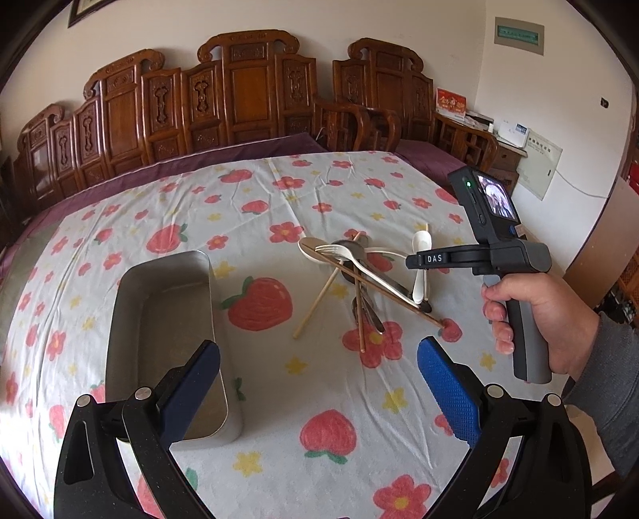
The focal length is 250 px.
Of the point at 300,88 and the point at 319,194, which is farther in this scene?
the point at 300,88

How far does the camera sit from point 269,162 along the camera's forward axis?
589 millimetres

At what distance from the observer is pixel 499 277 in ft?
0.56

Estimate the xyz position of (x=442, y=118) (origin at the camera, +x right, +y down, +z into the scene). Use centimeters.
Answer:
(77.5, -96.3, 118.3)

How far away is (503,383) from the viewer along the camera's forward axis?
21.0 cm

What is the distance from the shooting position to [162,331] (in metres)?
0.24

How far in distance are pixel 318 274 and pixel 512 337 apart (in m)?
0.24

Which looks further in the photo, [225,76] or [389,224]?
[225,76]

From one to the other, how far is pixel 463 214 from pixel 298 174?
0.39m

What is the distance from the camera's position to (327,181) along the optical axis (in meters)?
0.52

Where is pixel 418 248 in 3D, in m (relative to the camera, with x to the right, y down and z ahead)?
(0.159, -0.037, 0.371)

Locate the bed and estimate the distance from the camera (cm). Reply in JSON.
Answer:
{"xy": [160, 208], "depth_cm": 43.0}

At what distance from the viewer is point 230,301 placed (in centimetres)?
28.2

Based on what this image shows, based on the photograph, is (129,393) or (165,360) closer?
(129,393)

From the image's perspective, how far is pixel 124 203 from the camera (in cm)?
45.4

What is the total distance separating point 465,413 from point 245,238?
357 millimetres

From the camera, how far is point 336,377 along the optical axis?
225mm

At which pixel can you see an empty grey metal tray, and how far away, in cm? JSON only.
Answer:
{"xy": [160, 319], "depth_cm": 25.1}

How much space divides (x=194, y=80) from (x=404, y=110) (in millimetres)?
1204
